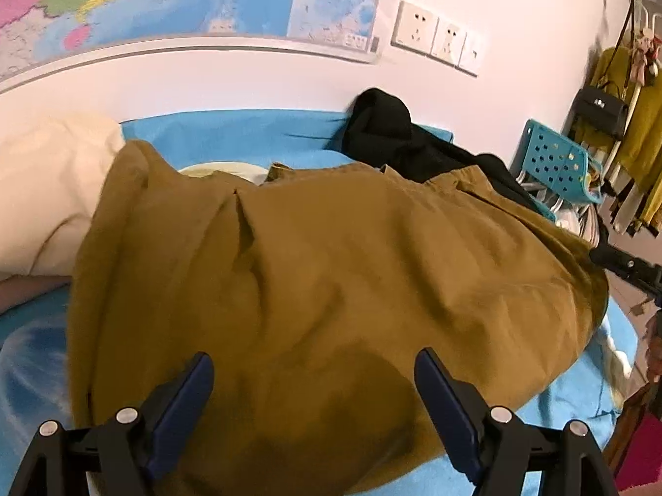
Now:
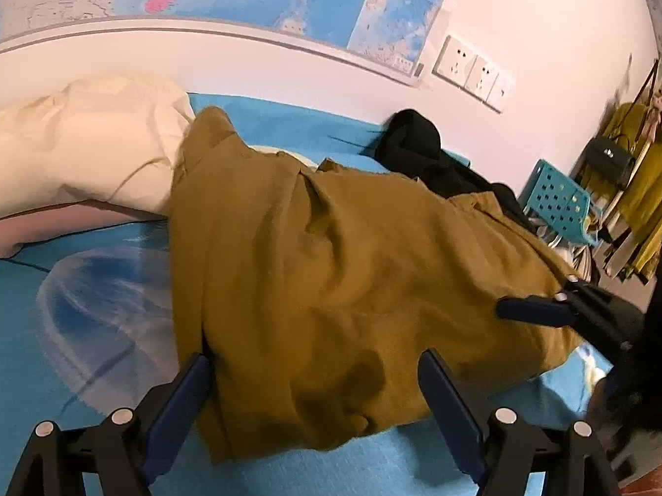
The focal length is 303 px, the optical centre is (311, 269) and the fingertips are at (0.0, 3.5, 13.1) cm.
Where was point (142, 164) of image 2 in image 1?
[56, 227]
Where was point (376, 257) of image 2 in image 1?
[319, 286]
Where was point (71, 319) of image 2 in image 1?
[21, 398]
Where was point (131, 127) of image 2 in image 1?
[45, 187]
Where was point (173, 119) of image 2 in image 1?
[95, 163]
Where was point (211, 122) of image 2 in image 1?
[126, 159]
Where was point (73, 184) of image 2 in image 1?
out of view
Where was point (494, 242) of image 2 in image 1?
[479, 229]
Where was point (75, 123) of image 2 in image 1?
out of view
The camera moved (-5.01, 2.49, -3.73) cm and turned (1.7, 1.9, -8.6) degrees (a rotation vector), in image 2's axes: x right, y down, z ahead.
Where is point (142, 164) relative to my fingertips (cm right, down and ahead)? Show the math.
Same point in image 1: (56, 227)
Lens distortion: too large to triangulate
Estimated depth ~ 17.7 cm
Right of the camera ~ -11.7 cm
Down from the camera ~ -7.3 cm
Offset = (right, down, depth) - fingertips = (-11.7, -7.3, 17.7) - (0.0, 3.5, 13.1) = (-11.7, -10.8, 4.6) cm
Between the fingers? no
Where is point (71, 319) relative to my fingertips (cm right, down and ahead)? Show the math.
Same point in image 1: (21, 398)
Lens distortion: too large to triangulate
Estimated depth ~ 13.6 cm
Right of the camera ~ -14.2 cm
Down from the camera ~ 3.0 cm
Offset = (right, down, depth) - fingertips = (-14.2, 3.0, 13.6) - (0.0, 3.5, 13.1) = (-14.2, -0.5, 0.5) cm
Between the fingers? no
